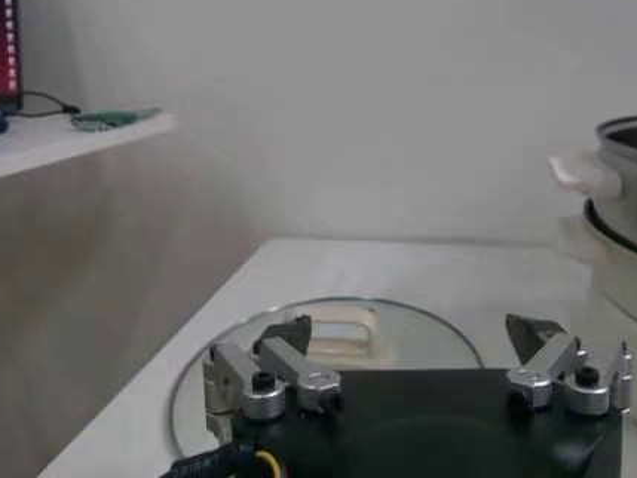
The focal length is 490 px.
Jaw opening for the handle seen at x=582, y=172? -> 4.7 cm.
